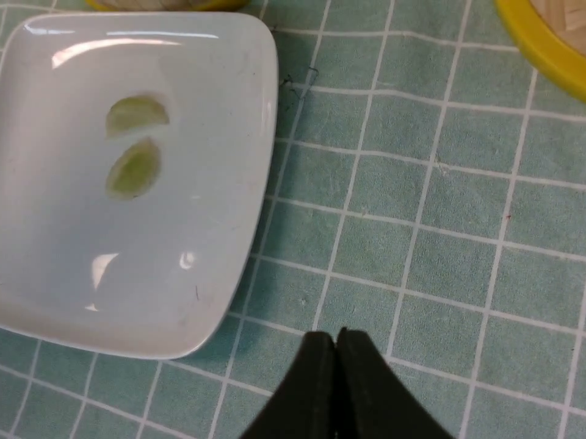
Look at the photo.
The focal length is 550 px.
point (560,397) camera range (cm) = 28
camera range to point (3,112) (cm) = 44
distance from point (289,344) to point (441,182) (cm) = 13
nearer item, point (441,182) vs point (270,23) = point (441,182)
